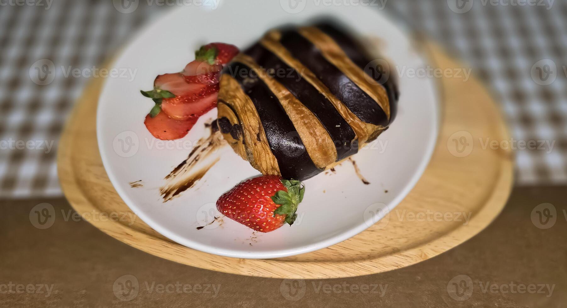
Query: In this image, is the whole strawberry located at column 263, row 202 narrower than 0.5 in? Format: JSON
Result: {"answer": false}
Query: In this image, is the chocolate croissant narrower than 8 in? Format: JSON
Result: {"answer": true}
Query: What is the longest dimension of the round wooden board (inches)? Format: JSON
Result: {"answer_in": 10.4}
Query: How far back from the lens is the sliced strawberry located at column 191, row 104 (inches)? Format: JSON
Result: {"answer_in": 11.2}
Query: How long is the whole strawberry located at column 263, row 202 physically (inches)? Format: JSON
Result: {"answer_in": 1.8}
